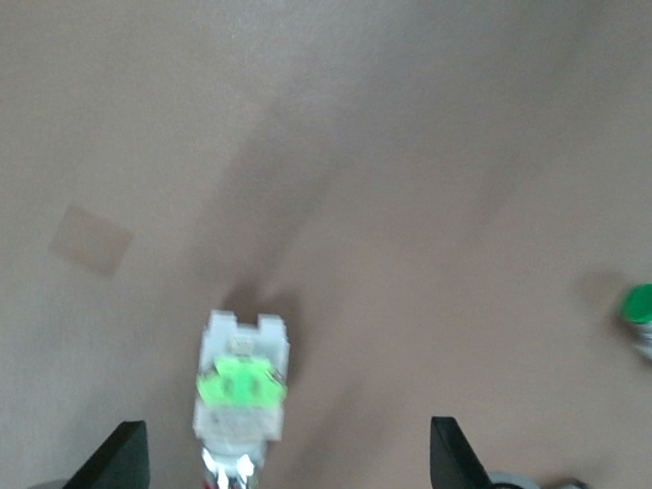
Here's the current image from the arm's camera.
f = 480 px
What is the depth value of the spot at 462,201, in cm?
Looks like 23.9 centimetres.
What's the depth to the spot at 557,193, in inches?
I'd say 9.8 inches.
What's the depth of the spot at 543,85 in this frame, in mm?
Its depth is about 239 millimetres.
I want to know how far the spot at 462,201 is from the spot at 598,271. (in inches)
Just about 3.5 inches.
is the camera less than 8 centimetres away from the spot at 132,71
No.
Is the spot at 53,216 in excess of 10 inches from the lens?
No.
